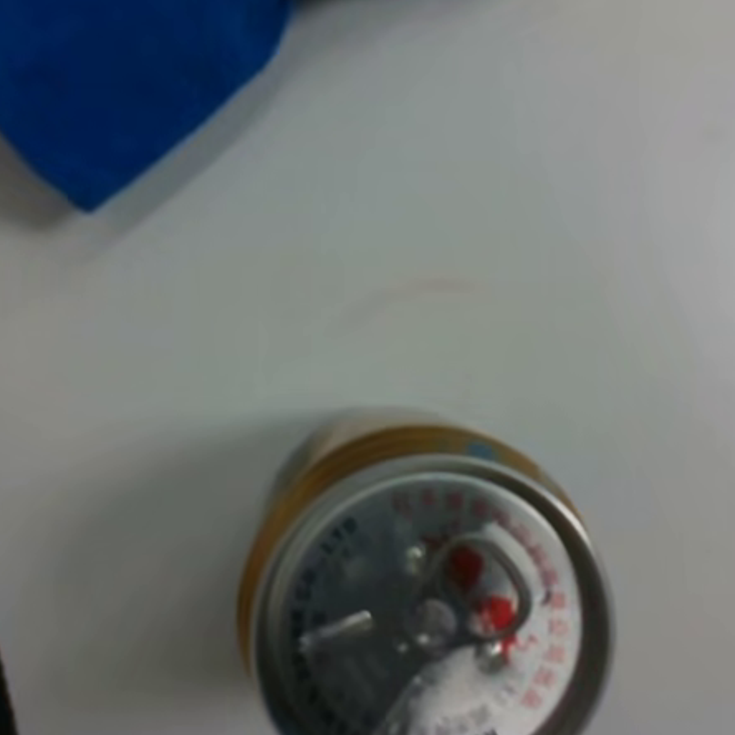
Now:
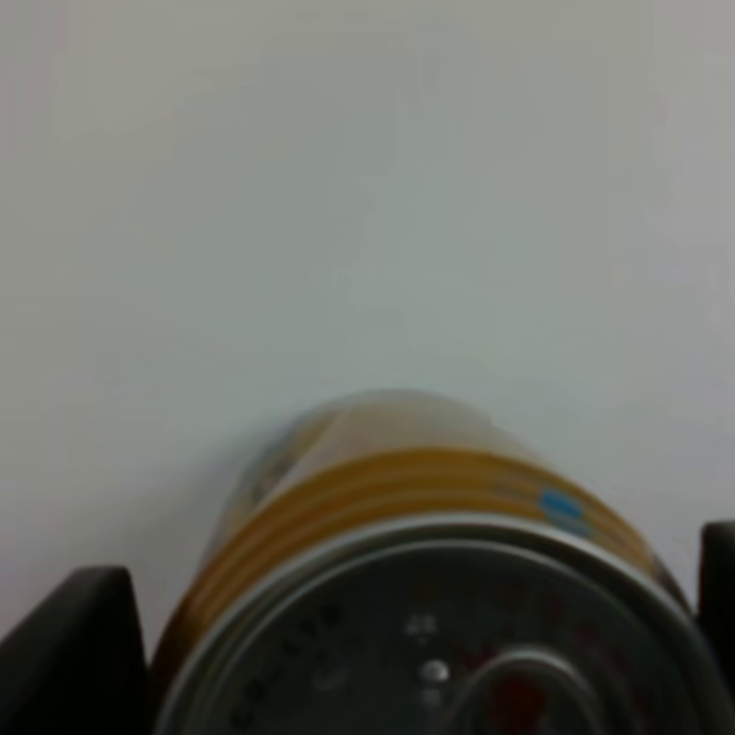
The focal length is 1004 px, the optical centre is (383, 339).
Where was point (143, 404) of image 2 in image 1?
out of view
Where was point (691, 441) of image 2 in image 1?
out of view
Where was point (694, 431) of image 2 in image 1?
out of view
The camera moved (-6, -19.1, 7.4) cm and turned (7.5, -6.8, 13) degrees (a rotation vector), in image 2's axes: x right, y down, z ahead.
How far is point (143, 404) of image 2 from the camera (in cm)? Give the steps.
Match in image 1: out of view, so can't triangulate
Estimated depth ≈ 19.1 cm
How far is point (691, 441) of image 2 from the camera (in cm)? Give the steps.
Match in image 1: out of view, so can't triangulate
Estimated depth ≈ 19.4 cm
